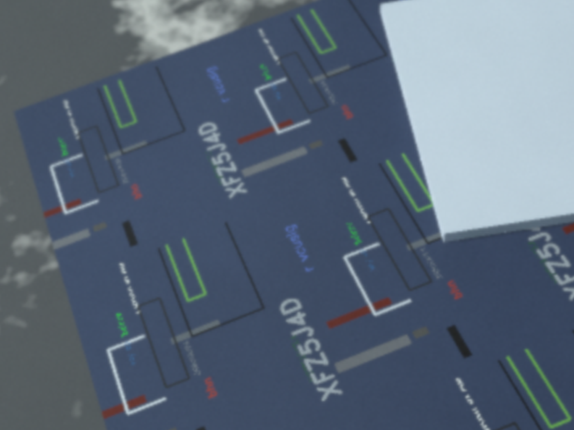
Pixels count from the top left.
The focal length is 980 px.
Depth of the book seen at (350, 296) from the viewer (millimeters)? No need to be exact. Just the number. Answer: 207
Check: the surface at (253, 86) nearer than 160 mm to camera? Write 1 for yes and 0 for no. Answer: 0
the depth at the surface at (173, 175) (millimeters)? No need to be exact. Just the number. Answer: 230
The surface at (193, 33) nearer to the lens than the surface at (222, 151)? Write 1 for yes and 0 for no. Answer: 0
